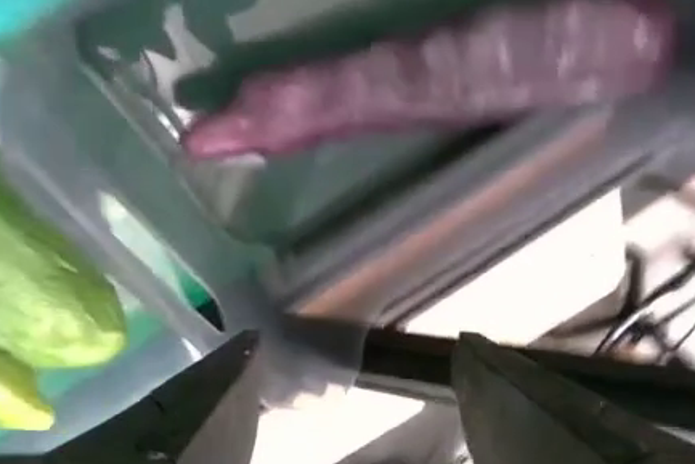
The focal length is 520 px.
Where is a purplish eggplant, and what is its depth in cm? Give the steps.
Location: (435, 68)
Opposite edges: (216, 112), (673, 33)
Apparent span = sqrt((673 - 216)^2 + (112 - 33)^2) = 464 px
True span ≈ 15.8 cm
Distance = focal length * true span / apparent span = 520 * 15.8 / 464 = 17.7 cm
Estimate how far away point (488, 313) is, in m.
0.323
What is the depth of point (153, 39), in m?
0.160
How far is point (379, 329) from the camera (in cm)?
18.7
